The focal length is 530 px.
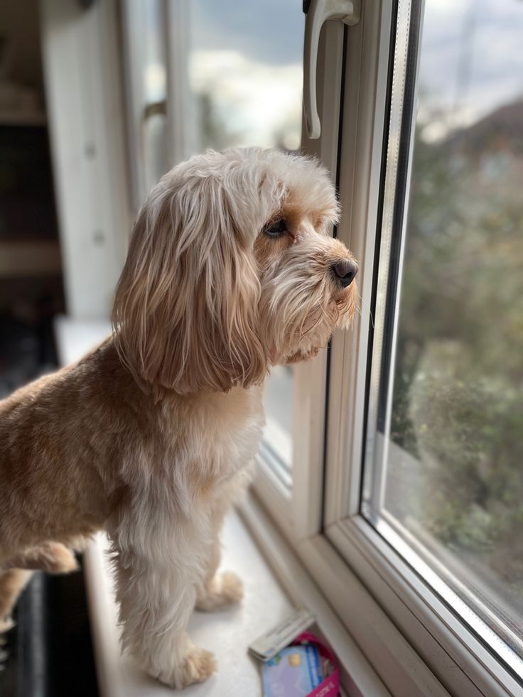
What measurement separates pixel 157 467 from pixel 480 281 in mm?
1532

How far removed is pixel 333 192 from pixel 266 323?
0.17 m

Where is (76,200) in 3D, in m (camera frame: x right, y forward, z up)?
(-0.58, 1.66, 0.47)

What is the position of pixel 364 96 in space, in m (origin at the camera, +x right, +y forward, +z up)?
(0.11, 0.59, 0.28)

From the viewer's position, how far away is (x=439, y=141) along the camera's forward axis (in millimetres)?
1778

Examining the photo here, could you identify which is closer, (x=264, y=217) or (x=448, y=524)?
(x=264, y=217)

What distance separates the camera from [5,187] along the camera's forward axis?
1786 mm

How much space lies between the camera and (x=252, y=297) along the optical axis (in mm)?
537

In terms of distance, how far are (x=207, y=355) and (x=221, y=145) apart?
39.8 inches

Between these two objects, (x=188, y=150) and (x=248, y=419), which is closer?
(x=248, y=419)

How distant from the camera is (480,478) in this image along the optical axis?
46.8 inches

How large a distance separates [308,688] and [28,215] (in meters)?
1.73

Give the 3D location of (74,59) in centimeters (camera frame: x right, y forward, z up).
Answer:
(-54, 153, 84)

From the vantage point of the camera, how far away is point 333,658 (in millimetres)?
706

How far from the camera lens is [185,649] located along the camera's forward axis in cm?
67

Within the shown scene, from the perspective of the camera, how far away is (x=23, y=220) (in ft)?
6.11

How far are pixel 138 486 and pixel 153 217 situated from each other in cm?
29

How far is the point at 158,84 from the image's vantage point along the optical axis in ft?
4.78

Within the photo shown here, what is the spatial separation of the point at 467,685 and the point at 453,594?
0.36ft

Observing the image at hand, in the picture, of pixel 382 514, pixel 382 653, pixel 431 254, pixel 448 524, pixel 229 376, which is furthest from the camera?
pixel 431 254

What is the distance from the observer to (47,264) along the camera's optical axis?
190 centimetres

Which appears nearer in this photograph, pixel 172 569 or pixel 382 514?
pixel 172 569

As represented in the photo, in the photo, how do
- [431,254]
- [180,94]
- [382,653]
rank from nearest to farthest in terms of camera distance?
1. [382,653]
2. [180,94]
3. [431,254]
